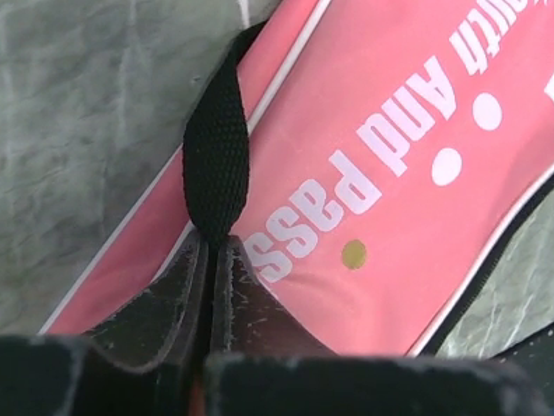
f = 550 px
sensor-to-spot at <462, 195> distance (inches) = 8.4
depth to the black webbing strap at pixel <216, 150> (inches) = 6.1
camera range to the spot at <428, 238> (inches) = 8.3
